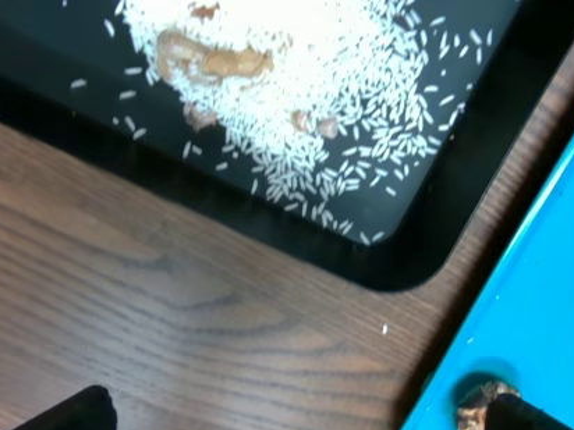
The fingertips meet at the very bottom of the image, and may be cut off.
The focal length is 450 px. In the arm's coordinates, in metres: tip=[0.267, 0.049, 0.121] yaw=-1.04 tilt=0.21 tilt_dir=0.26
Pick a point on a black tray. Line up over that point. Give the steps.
Black tray: pixel (20, 46)
Going straight down, the gripper lands at: (285, 254)
Error right in the image: about -0.112 m
Error up in the image: about 0.091 m
Image right, in the arm's axes = (cos(yaw), sin(yaw)) = (cos(-1.04), sin(-1.04)) = (0.506, -0.862)
Image up, in the arm's axes = (-sin(yaw), cos(yaw)) = (0.862, 0.506)
Move = error right * image right + error up * image up = -0.112 * (0.506, -0.862) + 0.091 * (0.862, 0.506) = (0.022, 0.143) m
Goal = tip + move = (0.267, 0.049) + (0.022, 0.143) = (0.289, 0.192) m
Length of the move = sqrt(0.022^2 + 0.143^2) = 0.145 m
Lined up before the move (within 0.02 m)? 0.145 >= 0.02, so no
